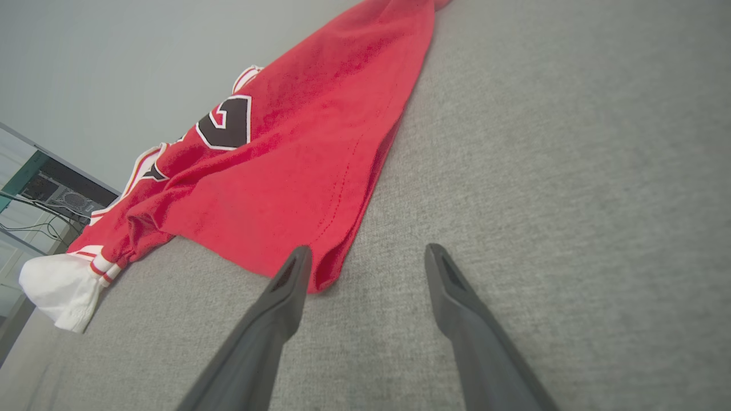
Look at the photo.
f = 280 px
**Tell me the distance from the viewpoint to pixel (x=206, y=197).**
21 centimetres.

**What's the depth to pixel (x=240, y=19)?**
50 centimetres.

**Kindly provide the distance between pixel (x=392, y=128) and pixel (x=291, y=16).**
48 centimetres.

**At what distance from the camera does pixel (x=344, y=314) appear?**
12 centimetres.

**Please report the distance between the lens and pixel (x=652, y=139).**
9 centimetres.

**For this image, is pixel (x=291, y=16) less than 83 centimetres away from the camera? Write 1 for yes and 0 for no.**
1

